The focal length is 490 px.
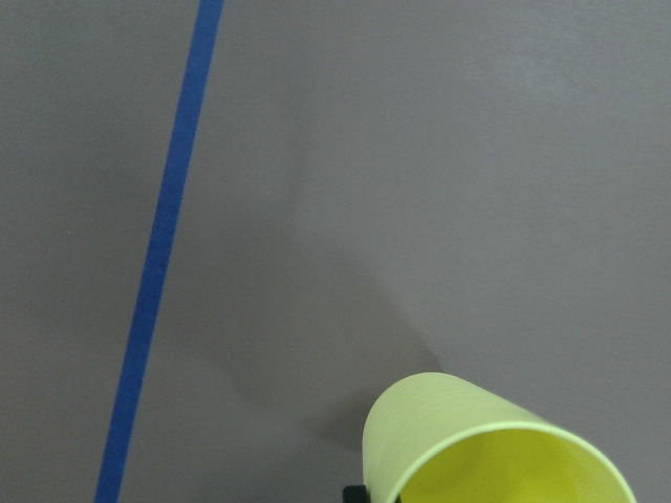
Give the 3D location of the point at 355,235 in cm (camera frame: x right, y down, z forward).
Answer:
(0.9, -0.9, 22.5)

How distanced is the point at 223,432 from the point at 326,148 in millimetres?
137

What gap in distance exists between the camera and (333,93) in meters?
0.223

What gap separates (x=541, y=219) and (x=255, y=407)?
0.160 m

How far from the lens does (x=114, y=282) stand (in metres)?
0.214

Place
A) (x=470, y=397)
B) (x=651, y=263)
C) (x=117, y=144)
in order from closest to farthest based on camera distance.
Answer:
(x=470, y=397), (x=117, y=144), (x=651, y=263)

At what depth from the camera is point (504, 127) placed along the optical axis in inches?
9.11

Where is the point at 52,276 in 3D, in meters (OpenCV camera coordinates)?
(-0.123, 0.009, 0.211)

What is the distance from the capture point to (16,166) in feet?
0.686

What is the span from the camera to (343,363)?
8.85 inches

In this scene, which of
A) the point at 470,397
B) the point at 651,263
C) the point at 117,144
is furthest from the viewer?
the point at 651,263

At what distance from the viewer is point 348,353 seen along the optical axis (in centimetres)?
22.5

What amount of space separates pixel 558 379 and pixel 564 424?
22mm

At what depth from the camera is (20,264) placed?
0.210 m

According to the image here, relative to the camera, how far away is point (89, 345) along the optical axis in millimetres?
213

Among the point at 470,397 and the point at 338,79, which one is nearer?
the point at 470,397

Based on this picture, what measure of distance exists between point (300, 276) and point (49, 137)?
0.407ft

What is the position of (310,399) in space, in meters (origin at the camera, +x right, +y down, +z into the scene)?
(-0.012, 0.067, 0.224)

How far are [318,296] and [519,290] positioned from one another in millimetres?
96

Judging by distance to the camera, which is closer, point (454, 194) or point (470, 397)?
point (470, 397)

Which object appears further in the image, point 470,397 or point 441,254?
point 441,254

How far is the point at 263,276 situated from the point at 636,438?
0.199 m

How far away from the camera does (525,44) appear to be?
23.2cm
